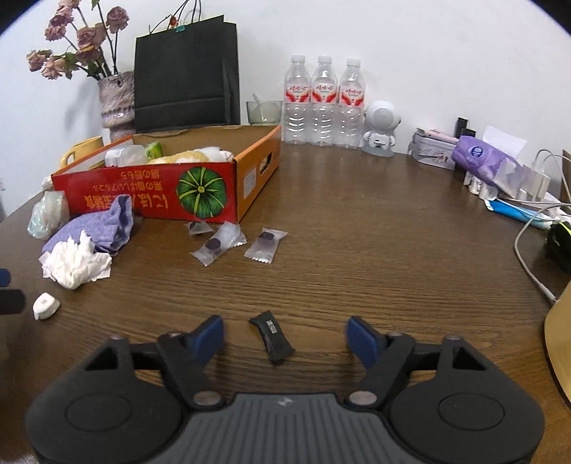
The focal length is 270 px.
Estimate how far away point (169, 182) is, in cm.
25.8
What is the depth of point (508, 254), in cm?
25.0
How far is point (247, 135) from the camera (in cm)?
43.1
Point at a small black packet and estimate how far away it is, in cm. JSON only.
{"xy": [272, 336], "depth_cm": 16.2}
